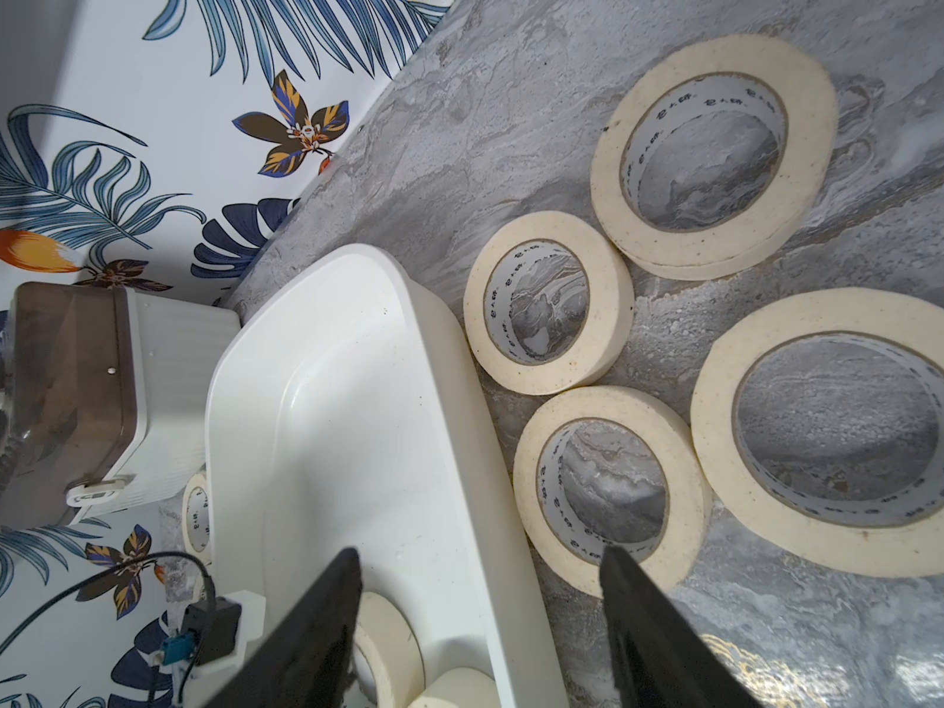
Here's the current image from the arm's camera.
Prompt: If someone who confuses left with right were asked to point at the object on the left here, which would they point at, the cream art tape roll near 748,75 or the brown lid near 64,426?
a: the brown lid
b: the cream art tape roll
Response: b

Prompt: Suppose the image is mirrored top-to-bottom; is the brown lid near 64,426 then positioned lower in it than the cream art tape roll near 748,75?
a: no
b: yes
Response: a

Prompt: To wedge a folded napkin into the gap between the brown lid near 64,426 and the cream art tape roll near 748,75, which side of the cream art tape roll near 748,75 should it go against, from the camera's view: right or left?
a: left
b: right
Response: a

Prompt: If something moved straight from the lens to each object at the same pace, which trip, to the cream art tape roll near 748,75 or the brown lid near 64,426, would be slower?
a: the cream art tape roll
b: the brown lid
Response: b

